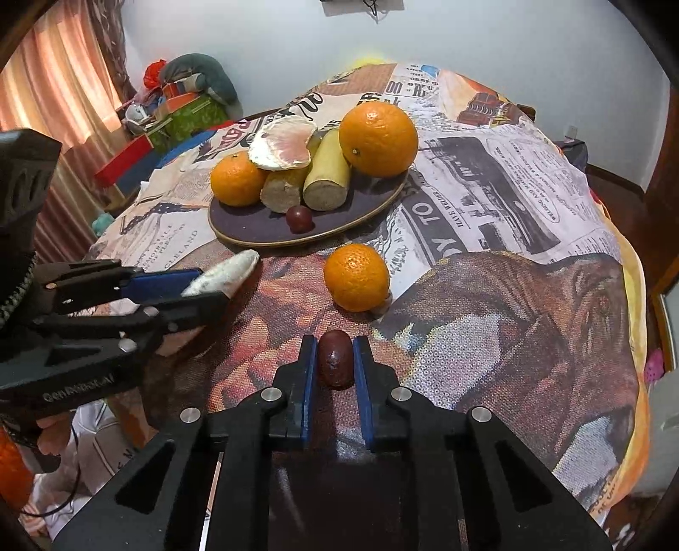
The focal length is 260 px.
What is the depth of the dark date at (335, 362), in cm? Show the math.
Physical size ≈ 2.9 cm
Edge pixels: (335, 329), (336, 390)
Size in pixels = √((336 - 335)² + (390 - 329)²) = 61 px
Depth = focal length × physical size / size in pixels = 260 × 2.9 / 61 = 12.4 cm
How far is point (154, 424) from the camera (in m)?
0.118
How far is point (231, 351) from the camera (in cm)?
14.2
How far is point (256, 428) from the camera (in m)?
0.062
